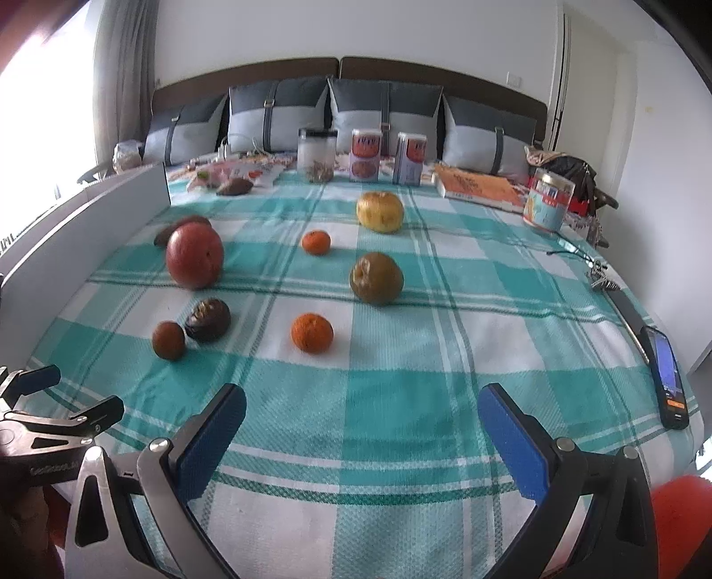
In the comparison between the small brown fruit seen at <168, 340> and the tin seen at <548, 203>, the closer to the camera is the small brown fruit.
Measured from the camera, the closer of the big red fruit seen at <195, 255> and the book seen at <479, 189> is the big red fruit.
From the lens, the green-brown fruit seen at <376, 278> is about 23.4 cm away.
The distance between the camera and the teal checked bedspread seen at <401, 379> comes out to 19.5 cm.
